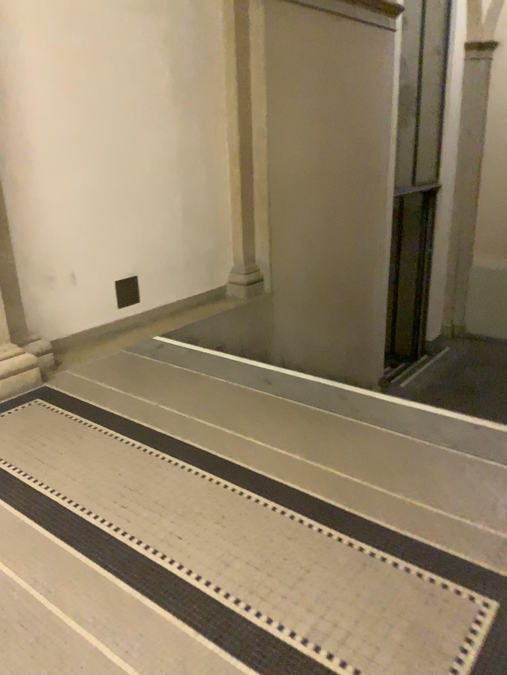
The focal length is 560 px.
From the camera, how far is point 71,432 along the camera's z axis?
268cm

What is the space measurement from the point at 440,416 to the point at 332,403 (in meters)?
0.53

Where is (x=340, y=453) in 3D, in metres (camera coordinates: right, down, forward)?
(0.38, 0.54, 2.42)

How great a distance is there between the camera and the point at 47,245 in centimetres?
350

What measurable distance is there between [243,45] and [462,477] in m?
3.72

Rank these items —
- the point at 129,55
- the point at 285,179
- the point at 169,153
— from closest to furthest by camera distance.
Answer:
1. the point at 129,55
2. the point at 169,153
3. the point at 285,179

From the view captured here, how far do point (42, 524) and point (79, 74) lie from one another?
108 inches

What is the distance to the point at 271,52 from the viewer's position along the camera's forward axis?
4.50 metres

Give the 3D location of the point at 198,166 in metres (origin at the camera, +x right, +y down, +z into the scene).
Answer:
(-0.43, -1.31, 4.45)

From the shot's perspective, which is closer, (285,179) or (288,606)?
(288,606)

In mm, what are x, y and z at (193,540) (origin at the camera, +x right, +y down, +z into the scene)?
(-205, 726, 1921)

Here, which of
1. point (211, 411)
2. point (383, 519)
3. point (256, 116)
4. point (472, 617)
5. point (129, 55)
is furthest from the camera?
point (256, 116)

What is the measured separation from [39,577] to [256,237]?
11.6 feet

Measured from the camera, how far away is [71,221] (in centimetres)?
362

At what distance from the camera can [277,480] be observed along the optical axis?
2.24 metres

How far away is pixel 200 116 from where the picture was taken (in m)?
4.37

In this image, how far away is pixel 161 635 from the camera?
1.55 metres

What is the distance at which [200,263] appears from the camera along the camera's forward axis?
15.4 feet

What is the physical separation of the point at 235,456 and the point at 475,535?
998mm

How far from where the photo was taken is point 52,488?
2242 mm

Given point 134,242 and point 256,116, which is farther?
point 256,116

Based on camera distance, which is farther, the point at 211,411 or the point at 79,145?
the point at 79,145

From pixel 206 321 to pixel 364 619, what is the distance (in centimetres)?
312
